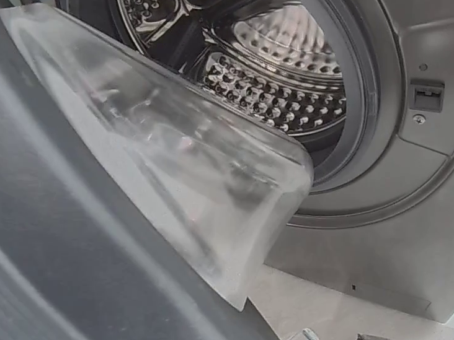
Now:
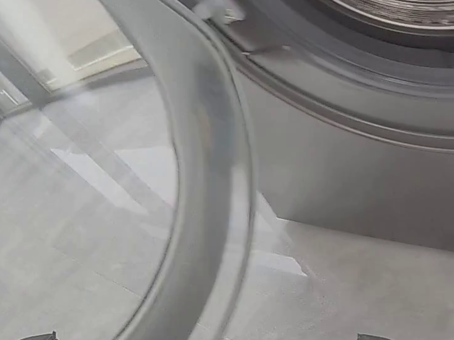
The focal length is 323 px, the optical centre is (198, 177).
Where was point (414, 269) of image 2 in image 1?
[265, 283]
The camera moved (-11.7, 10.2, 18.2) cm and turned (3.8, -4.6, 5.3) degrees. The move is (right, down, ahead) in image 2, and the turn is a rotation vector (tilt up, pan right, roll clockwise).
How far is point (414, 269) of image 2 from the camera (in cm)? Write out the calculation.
Match in image 1: (265, 283)
Lens distortion: too large to triangulate
Depth by eye ≈ 42.2 cm
